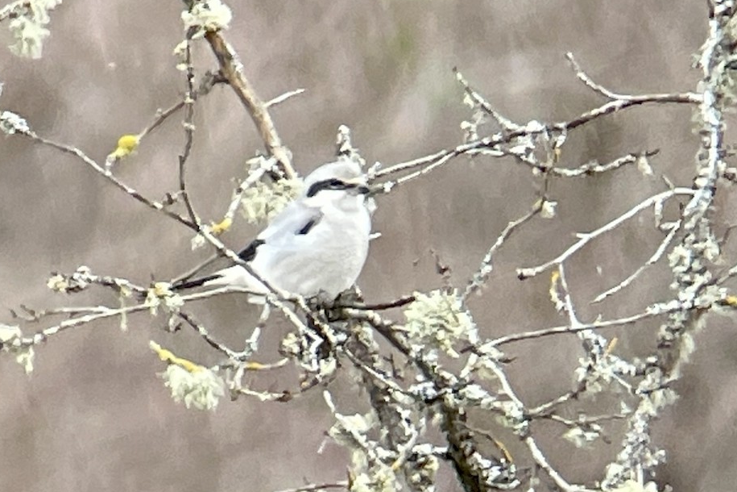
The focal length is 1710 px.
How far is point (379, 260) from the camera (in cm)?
243.4
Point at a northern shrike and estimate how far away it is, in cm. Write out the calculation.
Position in the image: (308, 239)
Opposite edges: (175, 288), (368, 193)
Span in the image = sqrt((368 - 175)**2 + (288 - 193)**2) = 215 px
True span ~ 23.8 cm
Depth = focal length * true span / span in the image = 1710 * 23.8 / 215 = 189.3 cm
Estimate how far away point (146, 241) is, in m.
2.367
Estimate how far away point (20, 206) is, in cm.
232.2
